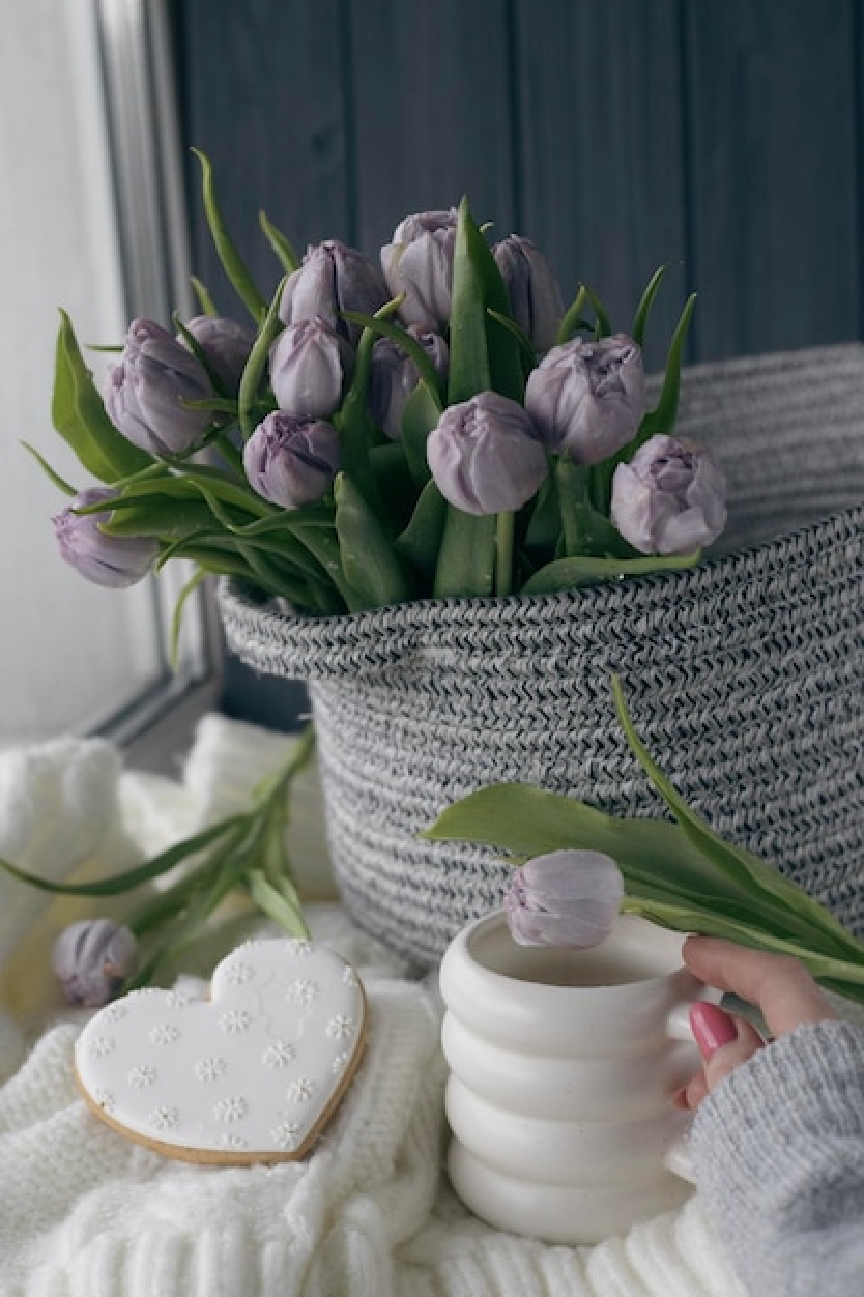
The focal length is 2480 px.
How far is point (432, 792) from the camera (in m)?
0.922
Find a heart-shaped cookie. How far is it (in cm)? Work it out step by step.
Pixel: (231, 1057)
Opposite edges: (88, 1101), (365, 1014)
Size in pixels = sqrt((365 - 88)^2 + (1101 - 1014)^2) = 290 px
Actual size ≈ 10.0 cm
Distance = focal length * actual size / size in pixels = 2480 * 10.0 / 290 = 85.5 cm
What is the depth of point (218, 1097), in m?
0.841
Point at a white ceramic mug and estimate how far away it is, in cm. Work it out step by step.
Pixel: (568, 1078)
Opposite edges: (564, 949), (572, 1244)
Size in pixels = sqrt((572 - 564)^2 + (1244 - 949)^2) = 295 px
Actual size ≈ 9.7 cm
Distance = focal length * actual size / size in pixels = 2480 * 9.7 / 295 = 81.5 cm
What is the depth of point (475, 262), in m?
0.842
